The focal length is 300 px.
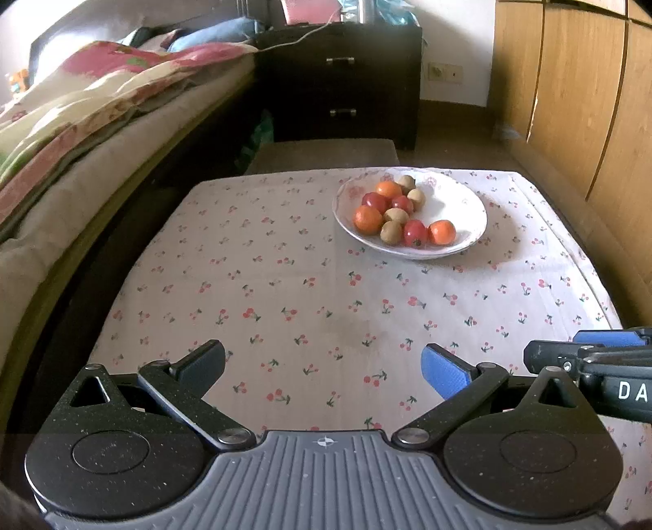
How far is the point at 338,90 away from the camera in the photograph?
93.3cm

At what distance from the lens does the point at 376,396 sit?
0.753 ft

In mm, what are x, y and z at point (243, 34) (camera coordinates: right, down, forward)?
(-283, -843, 789)

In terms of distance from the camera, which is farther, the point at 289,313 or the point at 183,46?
the point at 183,46

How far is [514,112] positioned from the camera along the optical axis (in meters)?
0.98

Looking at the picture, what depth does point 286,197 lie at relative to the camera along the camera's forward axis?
43.8cm

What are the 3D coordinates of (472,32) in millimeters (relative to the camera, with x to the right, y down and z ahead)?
(688, -1134, 956)

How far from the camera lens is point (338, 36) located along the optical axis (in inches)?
30.90

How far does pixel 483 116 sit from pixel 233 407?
63.76 inches

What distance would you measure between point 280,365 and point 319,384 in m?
0.04

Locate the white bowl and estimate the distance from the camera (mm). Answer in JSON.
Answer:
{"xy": [461, 204], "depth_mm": 365}

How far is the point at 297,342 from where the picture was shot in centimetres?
26.9

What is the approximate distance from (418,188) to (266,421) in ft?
1.15

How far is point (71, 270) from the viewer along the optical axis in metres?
0.26

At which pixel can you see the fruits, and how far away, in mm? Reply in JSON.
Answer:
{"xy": [401, 214], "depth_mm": 340}

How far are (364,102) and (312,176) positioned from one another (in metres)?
0.70

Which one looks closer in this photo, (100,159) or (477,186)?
(100,159)

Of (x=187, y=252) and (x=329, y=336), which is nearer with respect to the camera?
(x=329, y=336)

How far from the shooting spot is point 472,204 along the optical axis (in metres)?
0.35
